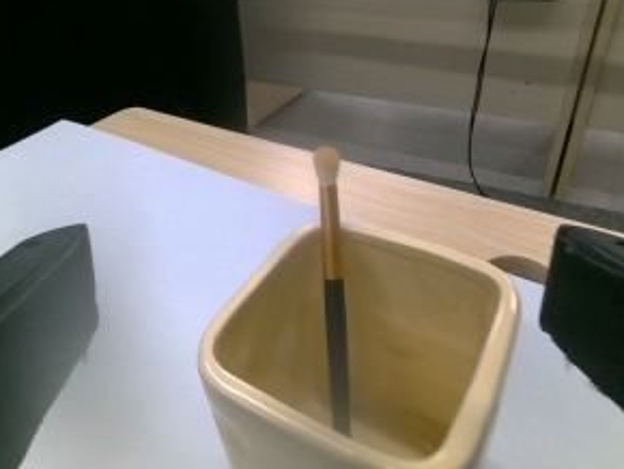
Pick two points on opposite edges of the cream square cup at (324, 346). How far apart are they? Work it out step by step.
Physical size ≈ 8.8 cm
Endpoints: (201, 346), (511, 346)
Size in pixels = 511 − 201 = 310 px
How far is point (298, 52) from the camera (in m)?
1.606
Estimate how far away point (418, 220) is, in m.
0.382
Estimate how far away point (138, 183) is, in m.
0.442
